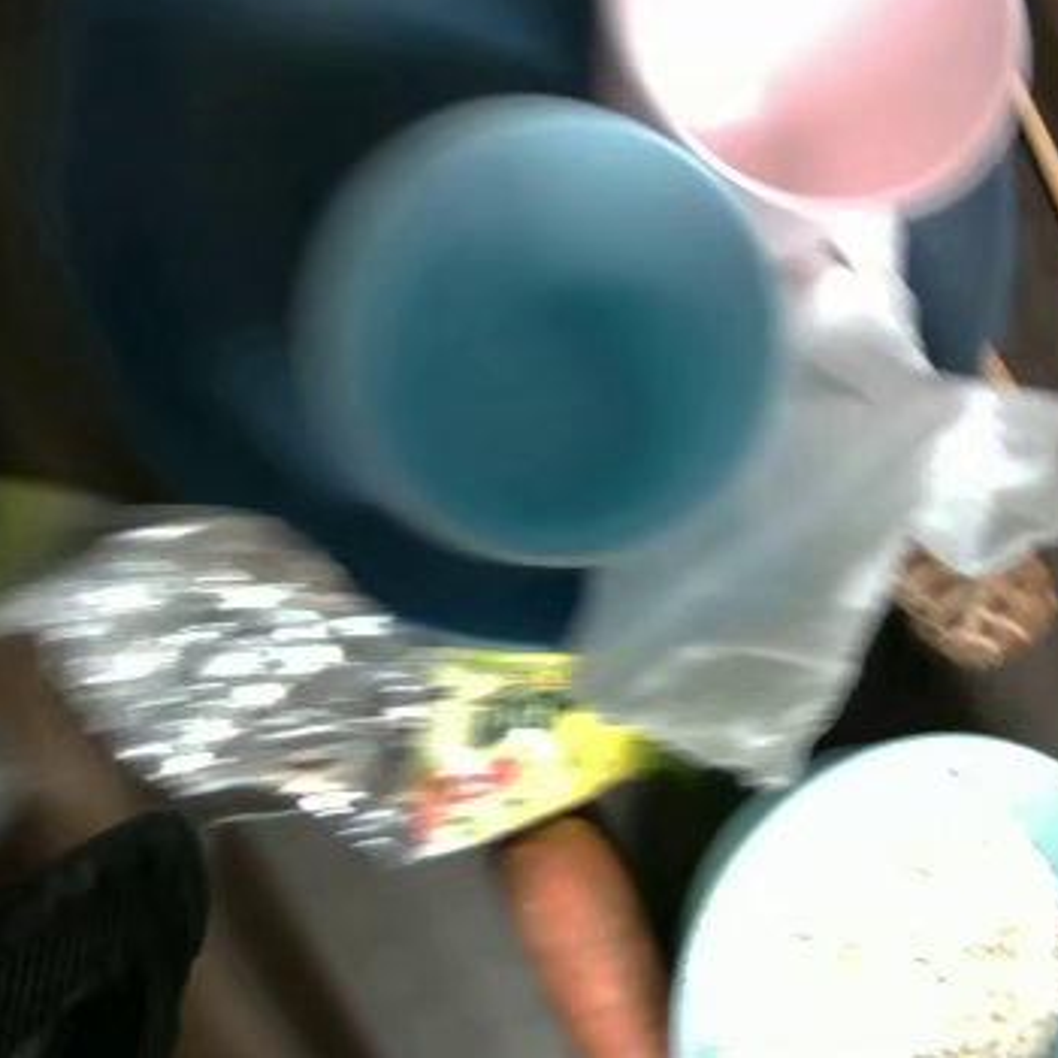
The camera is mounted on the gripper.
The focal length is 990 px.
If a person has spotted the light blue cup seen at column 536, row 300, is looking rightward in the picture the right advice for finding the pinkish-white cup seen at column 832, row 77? yes
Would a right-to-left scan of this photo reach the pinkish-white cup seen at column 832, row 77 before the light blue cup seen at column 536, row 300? yes
